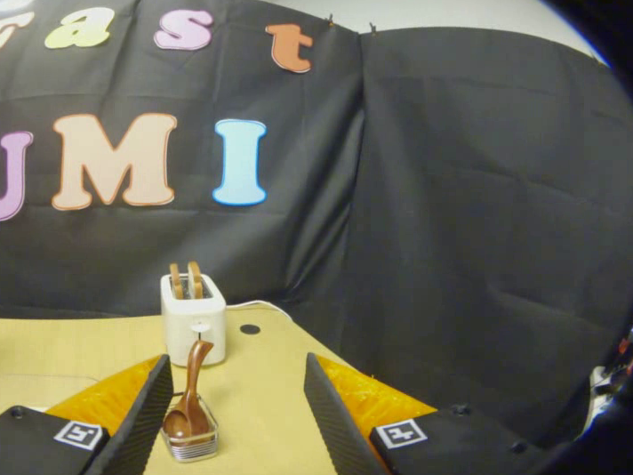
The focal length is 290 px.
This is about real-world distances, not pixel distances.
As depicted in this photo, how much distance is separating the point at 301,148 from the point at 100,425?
3.223ft

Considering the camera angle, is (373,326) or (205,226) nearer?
(205,226)

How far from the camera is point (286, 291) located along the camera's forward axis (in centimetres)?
99.1

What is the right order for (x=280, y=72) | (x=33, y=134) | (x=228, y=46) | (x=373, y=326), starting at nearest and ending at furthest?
(x=33, y=134)
(x=228, y=46)
(x=280, y=72)
(x=373, y=326)

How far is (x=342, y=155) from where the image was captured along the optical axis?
3.413ft

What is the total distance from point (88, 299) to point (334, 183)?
3.103ft

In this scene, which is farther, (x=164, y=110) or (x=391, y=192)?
(x=391, y=192)

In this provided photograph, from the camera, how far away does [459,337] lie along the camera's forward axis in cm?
82.2

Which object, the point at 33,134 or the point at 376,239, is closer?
the point at 33,134

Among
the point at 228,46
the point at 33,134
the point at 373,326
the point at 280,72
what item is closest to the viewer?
the point at 33,134

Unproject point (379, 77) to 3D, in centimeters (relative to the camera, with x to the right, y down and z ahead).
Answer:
(30.8, -73.8, 99.9)

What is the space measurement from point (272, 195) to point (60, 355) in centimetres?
80.7

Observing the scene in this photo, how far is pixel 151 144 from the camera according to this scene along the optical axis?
2.222 feet

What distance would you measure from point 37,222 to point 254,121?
76.7 cm

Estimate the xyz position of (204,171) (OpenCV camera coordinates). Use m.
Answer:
(-0.325, -0.230, 0.785)

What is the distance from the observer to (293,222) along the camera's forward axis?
95.4 cm

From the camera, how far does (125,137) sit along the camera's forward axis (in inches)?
24.71

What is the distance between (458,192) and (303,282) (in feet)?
2.134

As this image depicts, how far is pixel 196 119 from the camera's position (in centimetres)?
74.4

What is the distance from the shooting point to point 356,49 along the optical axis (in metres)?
1.022

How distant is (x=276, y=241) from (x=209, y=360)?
0.499 metres

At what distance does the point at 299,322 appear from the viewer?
104.5 centimetres

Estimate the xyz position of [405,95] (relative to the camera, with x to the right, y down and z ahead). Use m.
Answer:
(0.380, -0.603, 0.938)
